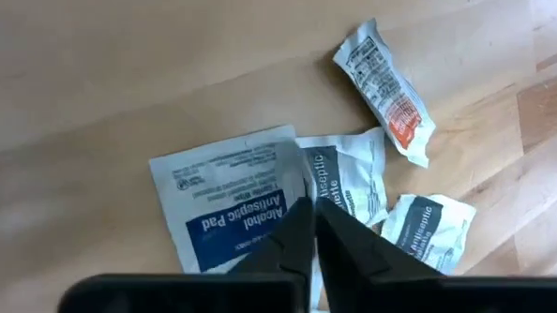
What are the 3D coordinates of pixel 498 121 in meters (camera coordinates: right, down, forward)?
(0.120, -0.019, 0.163)

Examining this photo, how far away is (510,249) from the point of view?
180 millimetres

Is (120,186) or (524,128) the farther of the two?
(524,128)

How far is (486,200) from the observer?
6.50 inches

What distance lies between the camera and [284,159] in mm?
110

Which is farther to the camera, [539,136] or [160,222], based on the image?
[539,136]

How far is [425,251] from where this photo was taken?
14.2 cm

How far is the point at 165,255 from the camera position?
0.10 meters

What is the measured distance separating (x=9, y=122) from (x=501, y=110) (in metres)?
0.21

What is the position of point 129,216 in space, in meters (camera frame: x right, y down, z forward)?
(-0.045, 0.019, 0.093)

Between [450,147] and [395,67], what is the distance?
0.05 m

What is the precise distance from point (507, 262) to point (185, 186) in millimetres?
198

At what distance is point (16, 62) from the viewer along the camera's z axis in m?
0.08

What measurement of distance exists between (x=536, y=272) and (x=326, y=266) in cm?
20.1

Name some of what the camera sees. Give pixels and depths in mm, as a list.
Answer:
- orange-marked sachet (385, 80): 125 mm
- blue-marked alcohol pad sachet (220, 193): 101 mm

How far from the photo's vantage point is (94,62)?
8.5 centimetres

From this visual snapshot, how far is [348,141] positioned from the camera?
12.0cm
